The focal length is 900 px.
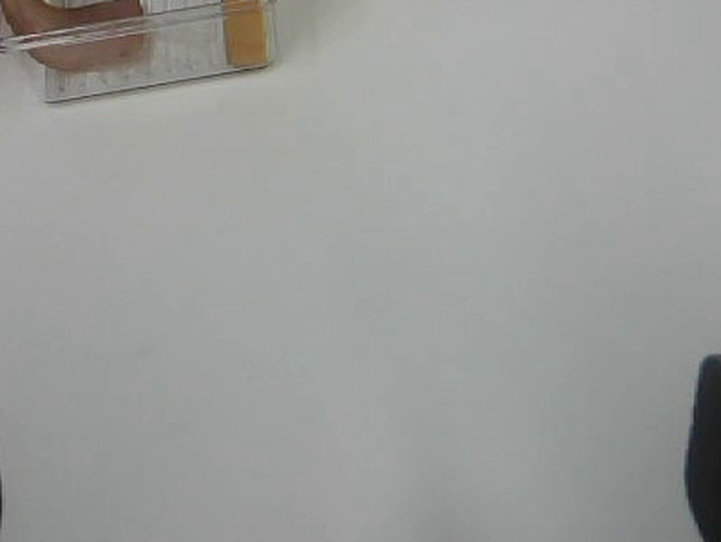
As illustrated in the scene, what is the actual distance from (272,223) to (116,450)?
11.4 centimetres

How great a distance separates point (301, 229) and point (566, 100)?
0.453ft

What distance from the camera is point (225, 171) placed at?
0.413 meters

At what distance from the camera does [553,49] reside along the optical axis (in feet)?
1.433

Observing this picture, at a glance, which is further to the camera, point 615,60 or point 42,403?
point 615,60

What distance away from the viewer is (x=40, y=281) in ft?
1.278

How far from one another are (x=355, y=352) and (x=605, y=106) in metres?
0.167

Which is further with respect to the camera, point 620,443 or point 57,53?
point 57,53

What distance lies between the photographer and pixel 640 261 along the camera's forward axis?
37.5 cm

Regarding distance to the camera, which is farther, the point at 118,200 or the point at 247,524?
the point at 118,200

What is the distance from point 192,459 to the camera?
13.58 inches

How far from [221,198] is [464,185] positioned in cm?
10.9

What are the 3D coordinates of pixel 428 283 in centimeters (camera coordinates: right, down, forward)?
(2.8, 0.5, 37.6)

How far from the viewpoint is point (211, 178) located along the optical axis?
41.1 centimetres

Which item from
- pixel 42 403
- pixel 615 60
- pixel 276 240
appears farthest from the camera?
pixel 615 60

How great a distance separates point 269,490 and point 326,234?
0.111 metres

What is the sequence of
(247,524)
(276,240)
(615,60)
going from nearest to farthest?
1. (247,524)
2. (276,240)
3. (615,60)

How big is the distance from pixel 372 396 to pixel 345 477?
3.3 centimetres

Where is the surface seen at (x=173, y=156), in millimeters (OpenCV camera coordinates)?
(-88, -54, 420)

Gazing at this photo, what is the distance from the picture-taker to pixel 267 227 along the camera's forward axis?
0.395m

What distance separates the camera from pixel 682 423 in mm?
341

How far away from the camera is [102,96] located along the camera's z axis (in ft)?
1.450

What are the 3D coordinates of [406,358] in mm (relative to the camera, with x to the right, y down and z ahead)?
(18, 34, 360)
